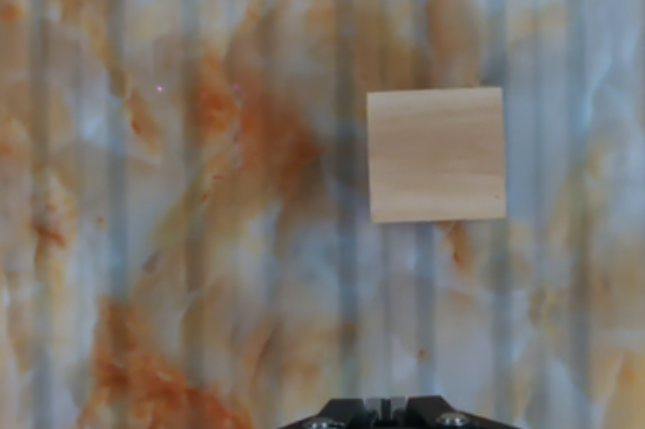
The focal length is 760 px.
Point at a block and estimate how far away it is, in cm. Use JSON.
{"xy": [437, 128], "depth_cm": 33.6}
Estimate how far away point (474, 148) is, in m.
0.34
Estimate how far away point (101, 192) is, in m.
0.40
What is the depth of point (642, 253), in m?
0.39
